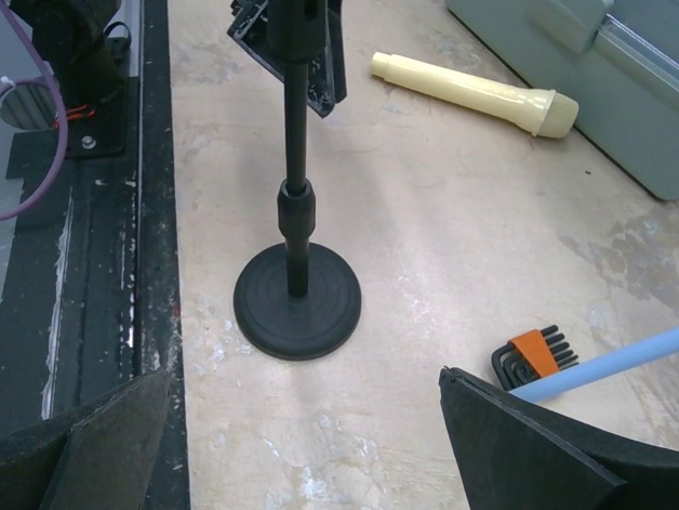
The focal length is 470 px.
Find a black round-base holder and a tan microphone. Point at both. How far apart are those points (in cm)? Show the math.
Black round-base holder: pixel (297, 329), depth ≈ 38.1 cm
Tan microphone: pixel (536, 108), depth ≈ 49.3 cm
Difference in the image plane ≈ 33.1 cm
Depth difference = 49.3 - 38.1 = 11.2 cm
Straight-line distance = √(difference in the image plane² + depth difference²) = √(33.1² + 11.2²) = 34.9 cm
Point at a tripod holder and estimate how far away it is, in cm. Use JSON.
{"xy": [297, 286], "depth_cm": 37.8}
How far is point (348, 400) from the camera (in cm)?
36.8
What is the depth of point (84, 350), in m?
0.379
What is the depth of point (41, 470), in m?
0.076
